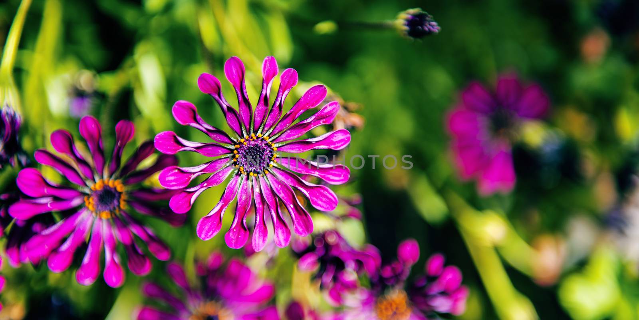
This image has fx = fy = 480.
please estimate depth for the pink flower petal @ 187,145 -> 137 mm.
Okay, the spot at pixel 165,143 versus the flower center disc @ 254,154: which one's closer to the camera? -> The spot at pixel 165,143.
How far is the spot at pixel 34,225 from where the picture was taken? -> 157 mm.
